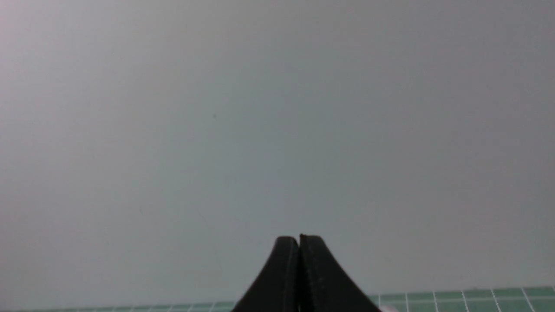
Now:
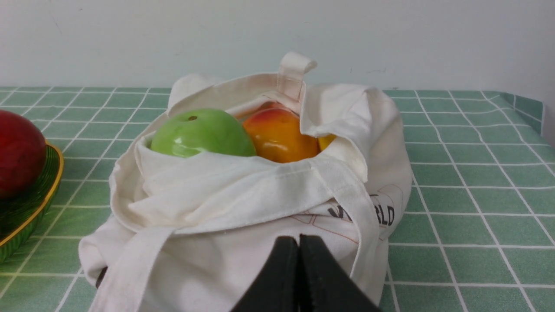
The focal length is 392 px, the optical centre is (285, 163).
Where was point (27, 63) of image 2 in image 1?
[203, 285]
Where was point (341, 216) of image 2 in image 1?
out of view
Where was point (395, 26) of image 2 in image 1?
[464, 249]
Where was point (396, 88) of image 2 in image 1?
[475, 288]
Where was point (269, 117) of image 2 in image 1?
out of view
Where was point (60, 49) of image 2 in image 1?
[224, 276]
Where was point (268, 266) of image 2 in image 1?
on the gripper
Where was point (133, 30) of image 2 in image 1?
hidden
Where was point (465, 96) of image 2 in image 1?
[540, 295]
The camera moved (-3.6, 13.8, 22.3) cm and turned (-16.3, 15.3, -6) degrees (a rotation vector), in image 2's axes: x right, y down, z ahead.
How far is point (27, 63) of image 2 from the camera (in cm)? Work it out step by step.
Same point in image 1: (203, 285)
Lens distortion: small
Without the rotation = (203, 285) rotated by (16.3, -15.3, 6) degrees = (83, 160)
Disparity in y = 160 - 63 = 97 px
Pixels from centre = 160 - 163 = -3 px
Depth = (focal length × move down - pixels from centre × move ahead) / disparity = (392 × 13.8 - (-3) × 22.3) / 97 = (5409.6 - (-66.9)) / 97 = 5476.5 / 97 = 56.5 cm
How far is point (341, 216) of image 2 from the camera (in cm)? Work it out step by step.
Same point in image 1: out of view, so can't triangulate
Depth by eye ≈ 24.4 cm
